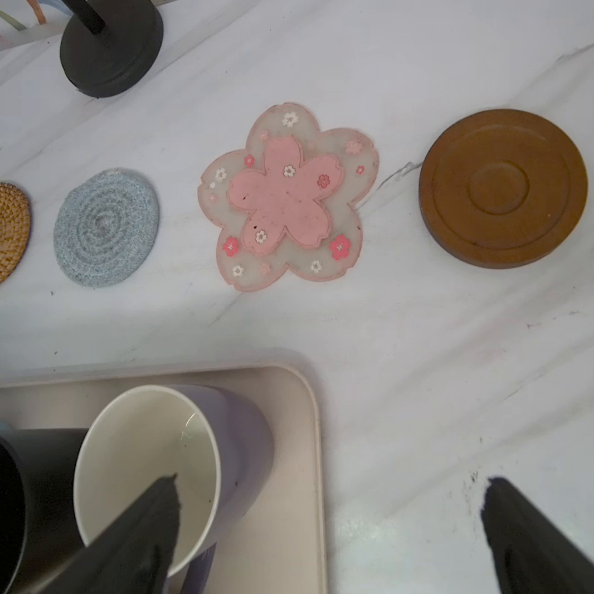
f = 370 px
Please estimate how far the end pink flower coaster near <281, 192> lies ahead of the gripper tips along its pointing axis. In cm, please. 24.7
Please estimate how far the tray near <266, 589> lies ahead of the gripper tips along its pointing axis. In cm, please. 7.5
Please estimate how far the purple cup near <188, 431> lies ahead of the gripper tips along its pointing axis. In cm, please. 14.2
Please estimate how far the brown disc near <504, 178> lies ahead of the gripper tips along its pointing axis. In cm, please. 20.6
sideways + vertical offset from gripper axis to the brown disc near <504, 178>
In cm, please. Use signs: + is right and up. 12.8, 3.4
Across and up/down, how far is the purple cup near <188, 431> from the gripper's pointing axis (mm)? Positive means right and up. -100, -124
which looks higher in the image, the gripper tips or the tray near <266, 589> the gripper tips
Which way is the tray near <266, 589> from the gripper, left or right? left
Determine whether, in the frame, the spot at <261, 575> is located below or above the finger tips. below
